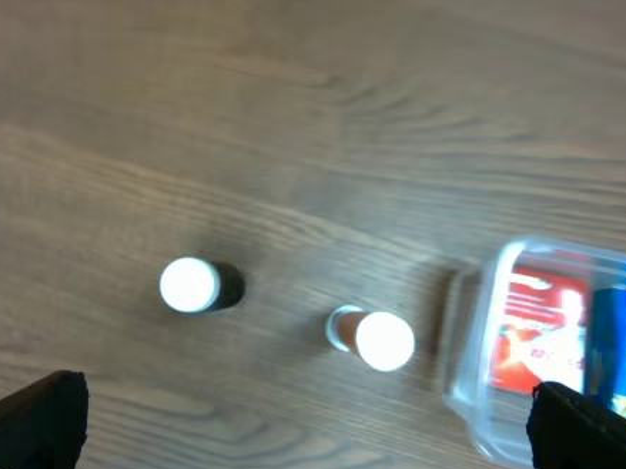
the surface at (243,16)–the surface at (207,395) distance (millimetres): 313
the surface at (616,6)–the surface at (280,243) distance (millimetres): 373
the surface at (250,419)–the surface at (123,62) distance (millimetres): 307
